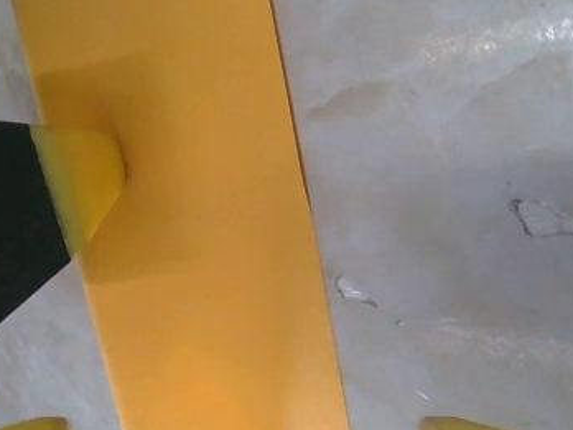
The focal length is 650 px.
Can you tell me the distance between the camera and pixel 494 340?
139 mm

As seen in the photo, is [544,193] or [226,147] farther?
[226,147]

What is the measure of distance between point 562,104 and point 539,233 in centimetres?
2.5

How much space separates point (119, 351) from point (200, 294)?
0.155ft

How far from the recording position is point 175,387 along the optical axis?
22.1 centimetres

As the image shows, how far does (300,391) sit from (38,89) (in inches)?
5.03

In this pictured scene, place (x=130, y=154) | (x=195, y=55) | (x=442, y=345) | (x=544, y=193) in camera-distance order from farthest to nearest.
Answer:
(x=130, y=154) > (x=195, y=55) > (x=442, y=345) > (x=544, y=193)

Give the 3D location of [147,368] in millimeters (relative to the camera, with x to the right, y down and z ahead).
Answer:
(-49, 53, 223)

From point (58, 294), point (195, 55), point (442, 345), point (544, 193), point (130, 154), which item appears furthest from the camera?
point (58, 294)

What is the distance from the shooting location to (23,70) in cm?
23.6

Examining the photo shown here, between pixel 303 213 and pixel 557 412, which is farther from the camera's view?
pixel 303 213

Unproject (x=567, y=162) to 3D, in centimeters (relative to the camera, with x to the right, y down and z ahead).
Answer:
(5.0, -0.9, 11.9)

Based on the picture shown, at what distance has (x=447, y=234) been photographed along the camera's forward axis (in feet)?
0.46

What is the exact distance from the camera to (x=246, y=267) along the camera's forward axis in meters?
0.18

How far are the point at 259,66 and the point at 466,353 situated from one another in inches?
3.24

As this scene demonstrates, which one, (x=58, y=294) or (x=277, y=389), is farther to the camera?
(x=58, y=294)

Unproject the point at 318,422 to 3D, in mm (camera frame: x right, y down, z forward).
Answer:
(9, 58, 184)

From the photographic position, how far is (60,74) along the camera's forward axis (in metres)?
0.20

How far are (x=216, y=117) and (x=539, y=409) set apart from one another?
104 mm

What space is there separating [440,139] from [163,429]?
0.505 feet

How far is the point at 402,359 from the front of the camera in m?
0.16

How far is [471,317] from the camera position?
0.14 meters

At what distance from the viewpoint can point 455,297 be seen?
0.14 meters
